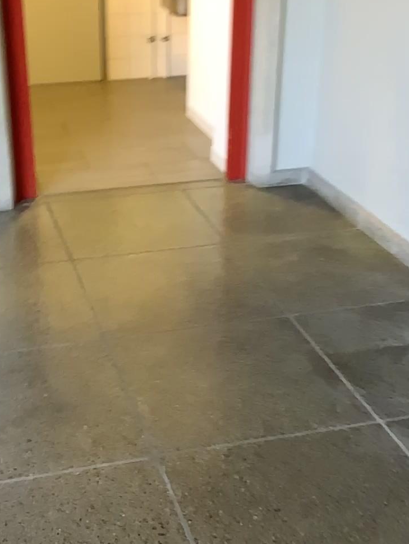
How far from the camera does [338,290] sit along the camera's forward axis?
3425 mm

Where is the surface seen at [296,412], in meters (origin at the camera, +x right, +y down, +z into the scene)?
(0.27, 0.42, 2.67)

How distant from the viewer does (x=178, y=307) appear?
3.27 meters

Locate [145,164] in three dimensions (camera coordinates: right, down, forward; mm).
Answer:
(-316, -570, 4738)

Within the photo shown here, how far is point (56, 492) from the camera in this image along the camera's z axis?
2311 millimetres

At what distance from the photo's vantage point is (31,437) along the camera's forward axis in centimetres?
252

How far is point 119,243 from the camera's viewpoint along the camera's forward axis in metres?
3.80

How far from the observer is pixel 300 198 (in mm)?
4345

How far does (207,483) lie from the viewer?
7.74 ft

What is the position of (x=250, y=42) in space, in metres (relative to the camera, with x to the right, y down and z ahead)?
(0.21, -1.08, 4.24)

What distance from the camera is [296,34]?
4310mm

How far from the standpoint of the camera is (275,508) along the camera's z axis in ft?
7.45
